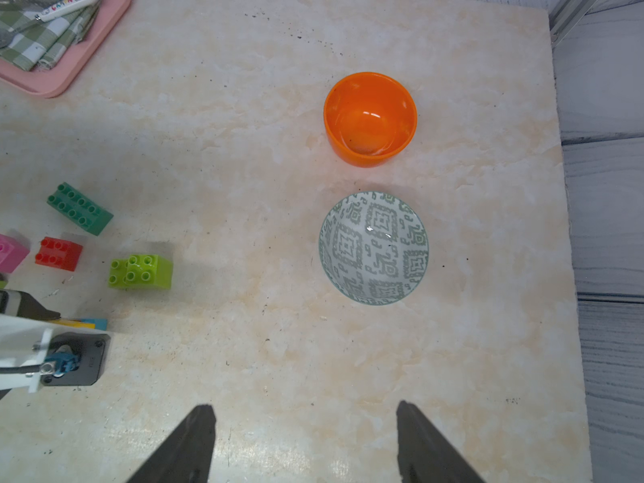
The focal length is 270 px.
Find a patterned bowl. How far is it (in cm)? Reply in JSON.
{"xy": [372, 248], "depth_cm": 32.5}
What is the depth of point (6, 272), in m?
0.322
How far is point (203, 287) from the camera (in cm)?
32.8
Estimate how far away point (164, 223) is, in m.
0.343
